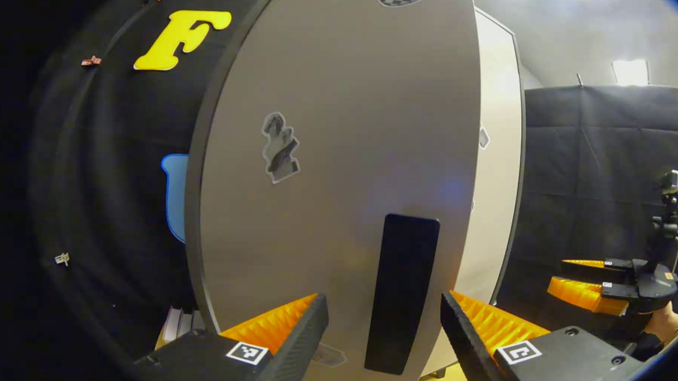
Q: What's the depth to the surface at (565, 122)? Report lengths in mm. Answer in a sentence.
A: The scene depth at the surface at (565, 122) is 711 millimeters.
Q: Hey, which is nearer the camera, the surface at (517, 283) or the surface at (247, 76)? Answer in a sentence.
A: In the depth comparison of the surface at (517, 283) and the surface at (247, 76), the closer one is the surface at (247, 76).
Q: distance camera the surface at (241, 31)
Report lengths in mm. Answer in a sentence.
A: The distance between the camera and the surface at (241, 31) comes out to 211 millimeters.
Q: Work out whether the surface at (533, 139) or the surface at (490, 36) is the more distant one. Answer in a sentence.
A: Seen from the camera, of the surface at (533, 139) and the surface at (490, 36) the further one is the surface at (533, 139).
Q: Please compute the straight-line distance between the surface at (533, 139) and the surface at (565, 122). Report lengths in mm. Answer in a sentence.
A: Measured in 3D, the distance from the surface at (533, 139) to the surface at (565, 122) is 210 millimeters.
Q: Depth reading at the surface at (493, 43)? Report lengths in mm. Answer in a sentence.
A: The surface at (493, 43) sits 333 millimeters from the camera.
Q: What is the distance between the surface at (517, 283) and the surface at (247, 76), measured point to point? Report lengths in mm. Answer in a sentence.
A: The real-world distance between the surface at (517, 283) and the surface at (247, 76) is approximately 1340 millimeters.
